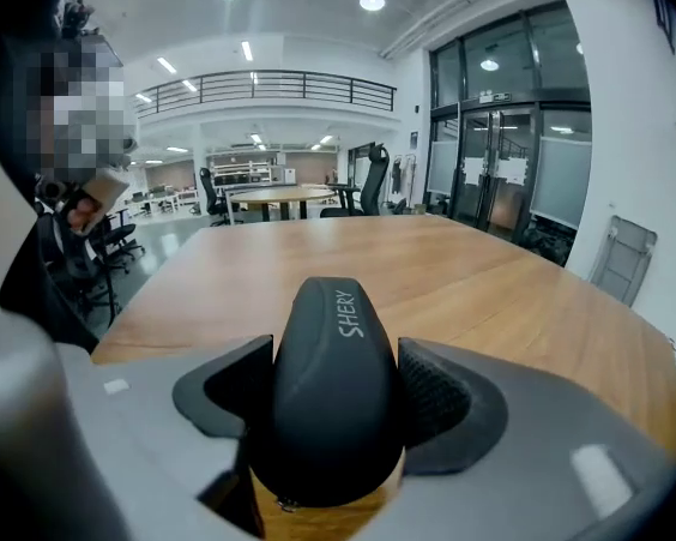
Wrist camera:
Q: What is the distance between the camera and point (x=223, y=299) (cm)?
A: approximately 22.1 centimeters
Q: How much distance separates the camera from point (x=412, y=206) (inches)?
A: approximately 162.1 inches
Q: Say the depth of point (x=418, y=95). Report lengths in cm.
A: approximately 283.0 centimeters
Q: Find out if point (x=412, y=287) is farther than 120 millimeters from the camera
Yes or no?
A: yes
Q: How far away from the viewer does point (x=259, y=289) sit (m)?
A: approximately 0.243 meters
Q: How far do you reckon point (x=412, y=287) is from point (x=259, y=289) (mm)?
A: approximately 218 millimeters
